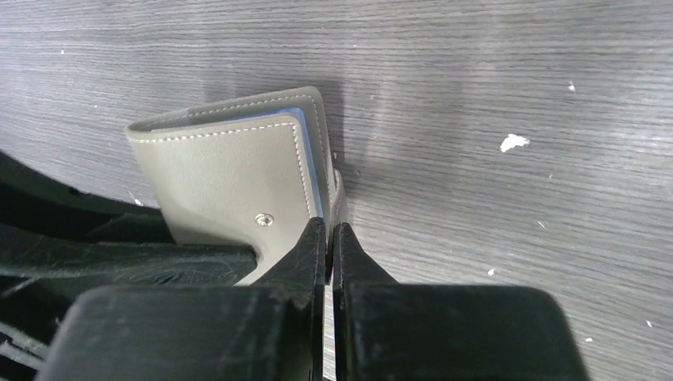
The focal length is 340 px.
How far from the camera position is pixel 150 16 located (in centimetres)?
20.4

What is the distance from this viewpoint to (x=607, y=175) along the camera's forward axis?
12.7cm

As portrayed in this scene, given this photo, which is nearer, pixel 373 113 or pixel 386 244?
pixel 373 113

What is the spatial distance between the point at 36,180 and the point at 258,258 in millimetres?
104

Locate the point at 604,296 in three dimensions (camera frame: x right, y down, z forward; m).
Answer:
(0.112, 0.044, 0.143)

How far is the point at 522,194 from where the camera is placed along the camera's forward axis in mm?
143

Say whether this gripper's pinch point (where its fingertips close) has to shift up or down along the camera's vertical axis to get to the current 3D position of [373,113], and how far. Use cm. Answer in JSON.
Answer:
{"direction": "up", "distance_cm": 5.4}

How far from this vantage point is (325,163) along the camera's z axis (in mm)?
153

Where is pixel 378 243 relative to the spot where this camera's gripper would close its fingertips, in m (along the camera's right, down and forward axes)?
(0.025, 0.011, 0.037)

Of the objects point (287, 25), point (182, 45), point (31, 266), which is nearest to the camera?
point (31, 266)

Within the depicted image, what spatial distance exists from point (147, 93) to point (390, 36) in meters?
0.174

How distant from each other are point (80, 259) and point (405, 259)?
0.144 meters

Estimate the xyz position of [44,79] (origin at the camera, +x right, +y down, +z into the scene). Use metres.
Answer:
(-0.245, -0.093, 0.283)

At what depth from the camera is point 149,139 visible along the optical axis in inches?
5.78

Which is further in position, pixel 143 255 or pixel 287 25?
pixel 287 25

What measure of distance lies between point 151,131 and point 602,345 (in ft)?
0.719

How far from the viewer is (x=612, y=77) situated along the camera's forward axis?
11.7 cm

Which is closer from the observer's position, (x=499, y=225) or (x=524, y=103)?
(x=524, y=103)

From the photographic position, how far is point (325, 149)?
0.157 m

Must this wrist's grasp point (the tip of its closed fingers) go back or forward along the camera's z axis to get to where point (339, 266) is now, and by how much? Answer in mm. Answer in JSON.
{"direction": "back", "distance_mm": 55}

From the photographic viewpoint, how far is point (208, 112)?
14.2 centimetres

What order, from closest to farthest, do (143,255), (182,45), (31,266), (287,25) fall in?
(31,266), (143,255), (287,25), (182,45)

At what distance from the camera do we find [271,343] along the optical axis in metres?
0.036

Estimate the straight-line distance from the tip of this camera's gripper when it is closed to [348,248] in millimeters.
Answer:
40

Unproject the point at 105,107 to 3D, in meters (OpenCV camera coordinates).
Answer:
(-0.178, -0.064, 0.258)

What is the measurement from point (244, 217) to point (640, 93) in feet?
0.531

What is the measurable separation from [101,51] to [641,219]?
1.044ft
